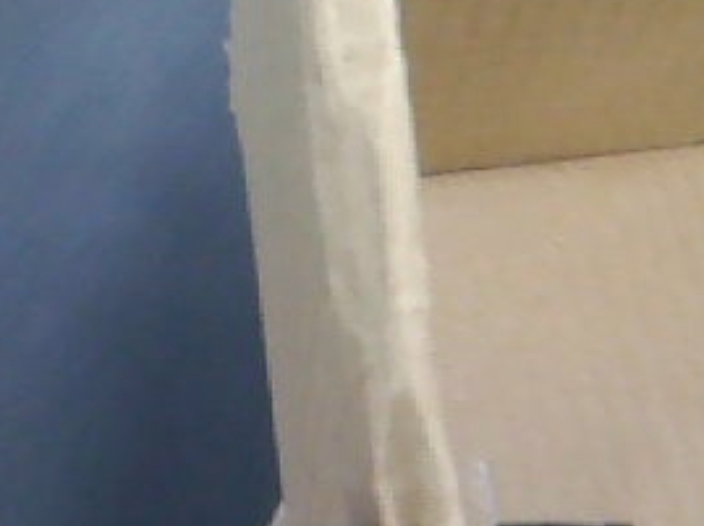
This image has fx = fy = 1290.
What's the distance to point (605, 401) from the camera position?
32.3 centimetres

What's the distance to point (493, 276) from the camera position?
33.7 centimetres

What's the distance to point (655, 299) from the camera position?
33.7 centimetres

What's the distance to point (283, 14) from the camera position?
11.6 centimetres

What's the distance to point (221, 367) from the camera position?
45.5 centimetres

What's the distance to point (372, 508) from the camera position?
9.9 centimetres

